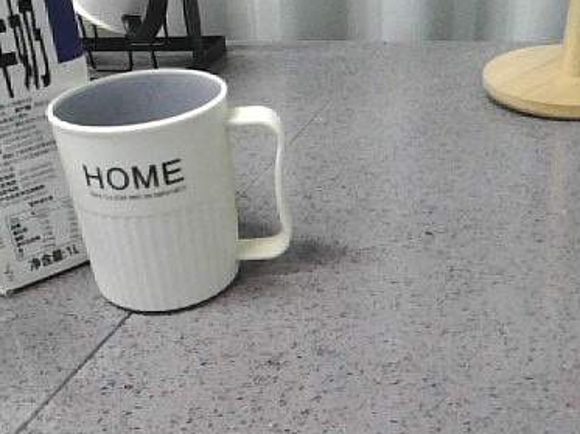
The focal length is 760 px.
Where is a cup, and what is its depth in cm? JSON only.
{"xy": [156, 189], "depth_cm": 33.7}
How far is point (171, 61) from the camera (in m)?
0.721
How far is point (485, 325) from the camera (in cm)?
34.2
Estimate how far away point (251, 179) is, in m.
0.497
